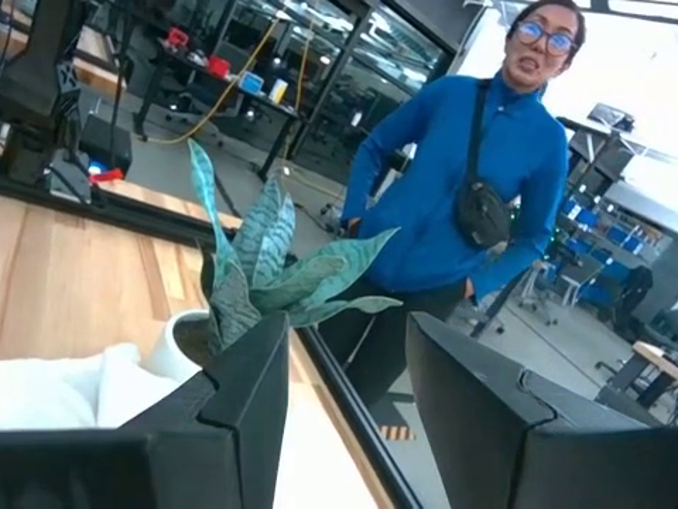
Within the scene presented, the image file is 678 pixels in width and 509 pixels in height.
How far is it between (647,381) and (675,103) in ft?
10.462

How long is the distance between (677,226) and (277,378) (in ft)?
18.188

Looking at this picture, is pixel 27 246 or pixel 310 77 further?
pixel 310 77

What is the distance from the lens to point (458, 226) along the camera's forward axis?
1.155 meters

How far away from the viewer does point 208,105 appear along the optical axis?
12.231 feet

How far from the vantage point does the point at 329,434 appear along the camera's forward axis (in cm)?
49.0

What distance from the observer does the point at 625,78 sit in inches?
177.55

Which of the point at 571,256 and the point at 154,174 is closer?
the point at 154,174

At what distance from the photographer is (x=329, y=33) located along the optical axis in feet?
13.854

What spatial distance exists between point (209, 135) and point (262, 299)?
4217 mm

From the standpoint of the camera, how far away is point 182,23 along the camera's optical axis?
365.0cm

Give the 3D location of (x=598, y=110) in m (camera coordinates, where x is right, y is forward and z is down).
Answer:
(2.541, 4.602, -1.410)

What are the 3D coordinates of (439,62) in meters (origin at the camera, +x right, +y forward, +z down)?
(1.030, 4.742, -1.964)

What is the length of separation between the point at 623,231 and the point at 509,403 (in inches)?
218.56

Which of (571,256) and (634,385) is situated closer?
(634,385)

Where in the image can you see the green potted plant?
(254,276)

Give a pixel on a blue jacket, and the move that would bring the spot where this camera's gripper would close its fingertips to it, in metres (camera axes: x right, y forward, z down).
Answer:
(431, 177), offset (0.225, 1.054, -0.211)

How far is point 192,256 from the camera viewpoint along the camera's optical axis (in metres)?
0.672

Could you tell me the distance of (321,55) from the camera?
4271 mm
